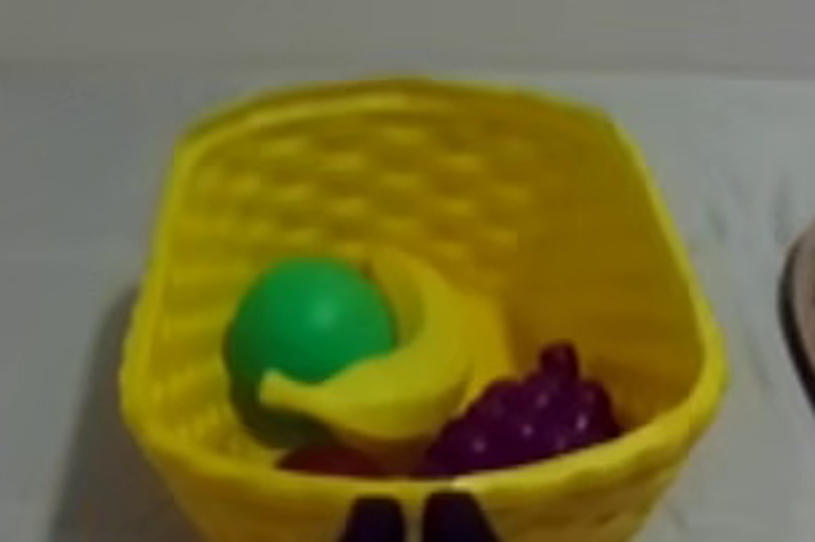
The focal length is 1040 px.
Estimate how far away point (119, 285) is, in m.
0.513
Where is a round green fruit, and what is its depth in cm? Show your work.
Pixel: (304, 326)
Edge pixels: (226, 343), (381, 298)
Size in pixels = √((381 − 226)² + (343 − 298)²) = 161 px
Actual size ≈ 6.4 cm
Depth = focal length × actual size ÷ size in pixels = 1040 × 6.4 ÷ 161 = 41.3 cm
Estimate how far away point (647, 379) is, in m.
0.367
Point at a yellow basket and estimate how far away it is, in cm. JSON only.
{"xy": [293, 178], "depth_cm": 46.1}
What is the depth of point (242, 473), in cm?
27.5
